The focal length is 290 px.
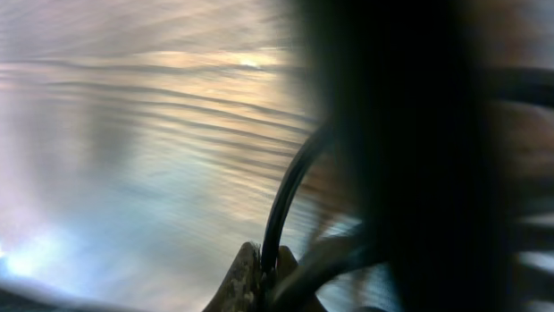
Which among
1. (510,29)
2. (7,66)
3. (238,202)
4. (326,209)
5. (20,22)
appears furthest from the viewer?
(7,66)

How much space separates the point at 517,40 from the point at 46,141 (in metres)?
0.258

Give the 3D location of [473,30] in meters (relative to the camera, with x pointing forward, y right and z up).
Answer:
(0.065, 0.044, 0.028)

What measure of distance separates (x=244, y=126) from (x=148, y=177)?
0.075 meters

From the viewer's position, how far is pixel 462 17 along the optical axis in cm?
6.5

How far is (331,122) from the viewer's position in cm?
9.0

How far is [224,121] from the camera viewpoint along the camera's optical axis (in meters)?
0.113

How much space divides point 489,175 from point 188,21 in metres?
0.106

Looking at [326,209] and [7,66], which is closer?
[326,209]

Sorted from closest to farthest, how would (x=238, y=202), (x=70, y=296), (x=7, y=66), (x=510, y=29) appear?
(x=510, y=29)
(x=238, y=202)
(x=7, y=66)
(x=70, y=296)

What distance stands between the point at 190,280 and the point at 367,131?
142mm

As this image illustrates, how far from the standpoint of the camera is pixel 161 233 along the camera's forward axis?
0.169 meters

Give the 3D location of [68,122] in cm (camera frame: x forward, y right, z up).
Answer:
(17.6, -12.9, 2.0)

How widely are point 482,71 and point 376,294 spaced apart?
3.20 inches

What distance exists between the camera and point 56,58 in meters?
0.156

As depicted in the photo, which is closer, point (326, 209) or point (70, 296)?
point (326, 209)

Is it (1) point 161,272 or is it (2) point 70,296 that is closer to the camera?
(1) point 161,272

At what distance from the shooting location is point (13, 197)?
0.937ft

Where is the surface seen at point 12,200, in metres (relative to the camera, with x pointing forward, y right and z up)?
(0.290, -0.269, -0.046)

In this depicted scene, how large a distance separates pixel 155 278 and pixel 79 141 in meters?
0.102

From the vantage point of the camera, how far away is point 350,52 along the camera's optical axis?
80mm

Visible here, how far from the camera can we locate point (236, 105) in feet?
0.352

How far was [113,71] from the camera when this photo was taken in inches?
5.35
